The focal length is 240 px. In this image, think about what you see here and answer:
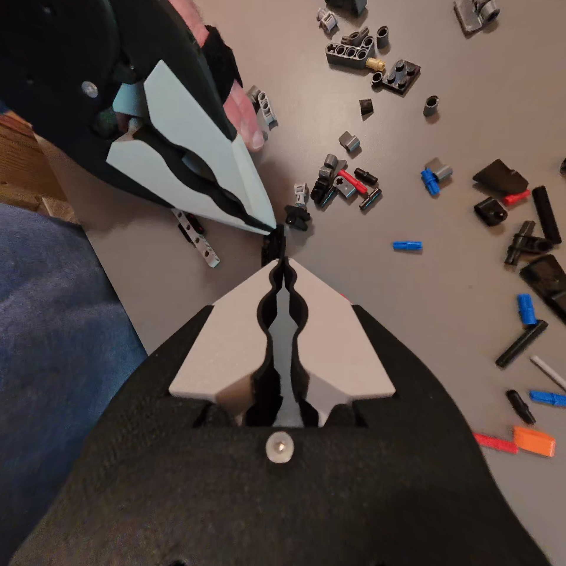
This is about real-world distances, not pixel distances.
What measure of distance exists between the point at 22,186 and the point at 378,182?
86.1 centimetres

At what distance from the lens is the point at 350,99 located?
0.167 meters

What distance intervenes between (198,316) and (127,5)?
0.388ft

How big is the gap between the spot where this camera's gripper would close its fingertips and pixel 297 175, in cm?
7.3

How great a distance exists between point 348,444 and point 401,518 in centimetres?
1.3

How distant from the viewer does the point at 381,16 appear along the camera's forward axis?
0.522 ft

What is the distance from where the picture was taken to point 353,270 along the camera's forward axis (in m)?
0.164

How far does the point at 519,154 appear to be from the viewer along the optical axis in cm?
13.1

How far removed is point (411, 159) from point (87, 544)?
20.0 cm

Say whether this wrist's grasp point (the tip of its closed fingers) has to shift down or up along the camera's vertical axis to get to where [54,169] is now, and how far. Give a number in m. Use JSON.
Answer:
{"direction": "up", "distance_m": 0.132}

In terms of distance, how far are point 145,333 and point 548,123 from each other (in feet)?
1.081

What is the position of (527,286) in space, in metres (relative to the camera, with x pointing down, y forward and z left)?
(0.002, 0.128, -0.132)

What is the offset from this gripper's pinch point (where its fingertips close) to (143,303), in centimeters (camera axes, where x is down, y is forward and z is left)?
(3.6, 8.9, 14.3)

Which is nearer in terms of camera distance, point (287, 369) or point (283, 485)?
point (283, 485)

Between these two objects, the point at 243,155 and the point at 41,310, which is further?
the point at 41,310

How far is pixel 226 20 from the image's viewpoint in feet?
0.681

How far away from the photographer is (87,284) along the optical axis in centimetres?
23.1

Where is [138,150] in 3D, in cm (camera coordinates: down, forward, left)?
(-7.0, 12.6, 7.7)

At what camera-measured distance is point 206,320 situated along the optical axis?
0.287 feet

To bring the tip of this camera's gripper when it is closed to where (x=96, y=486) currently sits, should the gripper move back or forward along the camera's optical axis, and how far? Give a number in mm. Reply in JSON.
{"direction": "back", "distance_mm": 106}

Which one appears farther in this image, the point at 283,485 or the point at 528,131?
the point at 528,131

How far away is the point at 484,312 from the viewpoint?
135 millimetres

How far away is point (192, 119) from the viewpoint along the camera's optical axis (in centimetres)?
11.5

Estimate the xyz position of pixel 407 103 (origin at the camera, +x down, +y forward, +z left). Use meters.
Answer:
(-0.116, 0.153, -0.080)

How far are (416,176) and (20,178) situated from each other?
870 millimetres

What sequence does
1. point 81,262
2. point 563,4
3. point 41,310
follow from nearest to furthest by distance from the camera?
point 563,4, point 41,310, point 81,262

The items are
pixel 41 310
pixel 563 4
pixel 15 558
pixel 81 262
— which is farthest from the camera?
pixel 81 262
